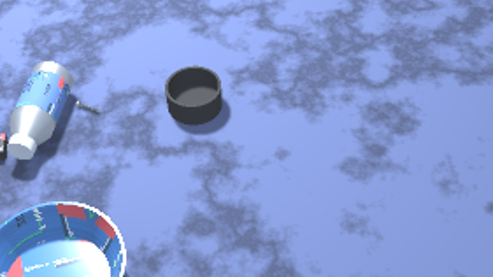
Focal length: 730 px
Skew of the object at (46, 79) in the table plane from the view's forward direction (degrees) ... 10
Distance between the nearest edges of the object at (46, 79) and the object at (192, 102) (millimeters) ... 116
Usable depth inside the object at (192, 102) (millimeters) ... 24
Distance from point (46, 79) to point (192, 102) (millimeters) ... 173
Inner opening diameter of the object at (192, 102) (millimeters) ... 60
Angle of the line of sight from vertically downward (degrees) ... 40
